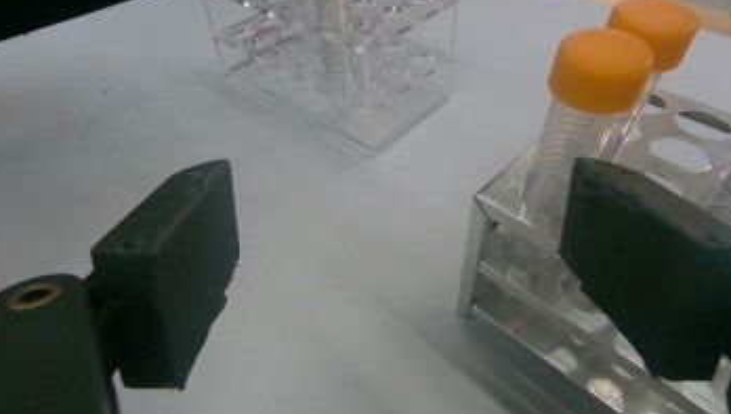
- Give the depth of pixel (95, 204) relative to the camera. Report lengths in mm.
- 259 millimeters
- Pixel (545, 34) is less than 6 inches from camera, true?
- no
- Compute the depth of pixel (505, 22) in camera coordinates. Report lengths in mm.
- 386 millimeters
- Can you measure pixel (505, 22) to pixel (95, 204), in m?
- 0.341 meters
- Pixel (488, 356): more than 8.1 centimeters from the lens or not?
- yes
